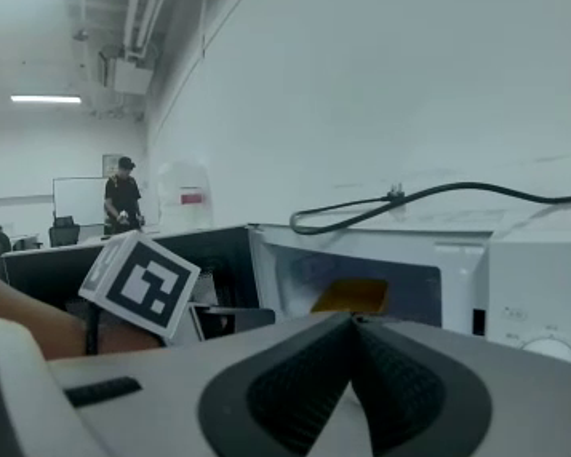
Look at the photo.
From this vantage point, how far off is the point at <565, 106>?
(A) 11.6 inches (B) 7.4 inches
(B)
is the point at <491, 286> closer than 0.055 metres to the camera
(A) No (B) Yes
(A)
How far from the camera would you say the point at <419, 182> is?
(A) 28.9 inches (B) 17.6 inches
(B)
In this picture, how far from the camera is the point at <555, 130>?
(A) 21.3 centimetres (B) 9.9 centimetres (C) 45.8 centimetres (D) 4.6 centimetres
(A)
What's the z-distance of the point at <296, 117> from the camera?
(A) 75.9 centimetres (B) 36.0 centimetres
(A)
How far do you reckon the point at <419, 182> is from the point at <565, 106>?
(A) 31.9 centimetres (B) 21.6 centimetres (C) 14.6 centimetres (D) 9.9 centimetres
(A)
